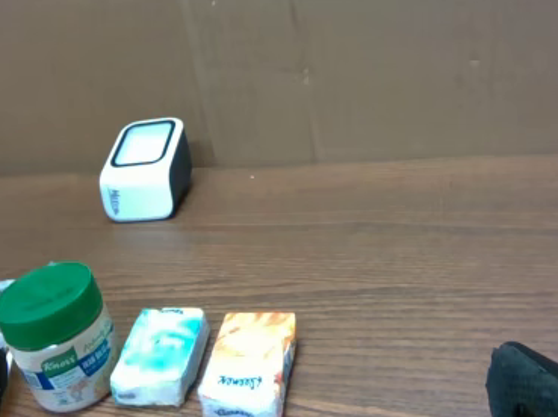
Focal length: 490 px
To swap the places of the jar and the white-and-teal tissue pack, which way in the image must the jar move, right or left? Right.
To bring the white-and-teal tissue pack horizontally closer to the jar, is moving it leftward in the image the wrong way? No.
